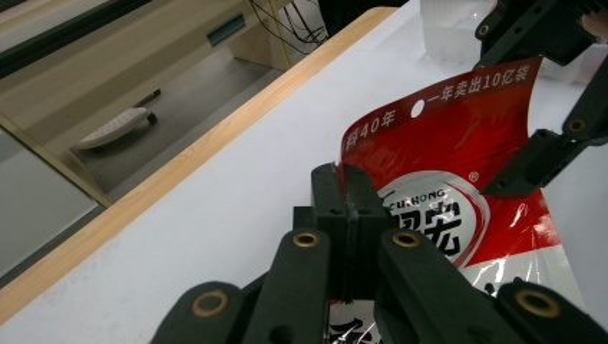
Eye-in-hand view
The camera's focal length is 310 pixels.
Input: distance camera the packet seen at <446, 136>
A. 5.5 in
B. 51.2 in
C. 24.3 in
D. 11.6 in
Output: A.
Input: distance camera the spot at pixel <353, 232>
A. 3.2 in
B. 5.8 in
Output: A.
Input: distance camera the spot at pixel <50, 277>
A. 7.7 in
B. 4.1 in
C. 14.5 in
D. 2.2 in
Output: C.
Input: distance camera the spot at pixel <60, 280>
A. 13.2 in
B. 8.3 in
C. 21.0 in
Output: A.
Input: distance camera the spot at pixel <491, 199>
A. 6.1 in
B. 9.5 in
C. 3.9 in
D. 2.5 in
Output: A.
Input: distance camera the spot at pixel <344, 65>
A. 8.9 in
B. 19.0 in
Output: B.
